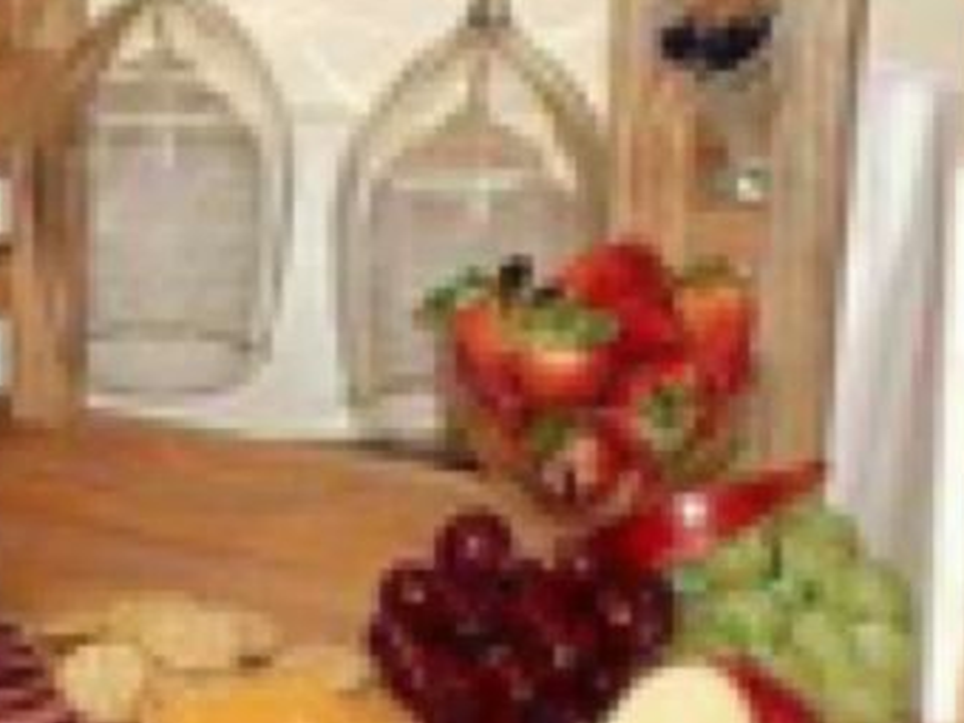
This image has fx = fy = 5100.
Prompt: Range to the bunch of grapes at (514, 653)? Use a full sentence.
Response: Seen from the camera, the bunch of grapes at (514, 653) lies at a depth of 144.3 centimeters.

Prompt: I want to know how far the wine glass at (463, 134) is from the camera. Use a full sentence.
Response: The distance from the camera to the wine glass at (463, 134) is 174.7 centimeters.

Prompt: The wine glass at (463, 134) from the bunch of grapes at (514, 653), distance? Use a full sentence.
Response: In the real scene, the wine glass at (463, 134) and the bunch of grapes at (514, 653) are separated by 34.6 centimeters, point to point.

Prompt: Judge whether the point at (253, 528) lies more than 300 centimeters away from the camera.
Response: No

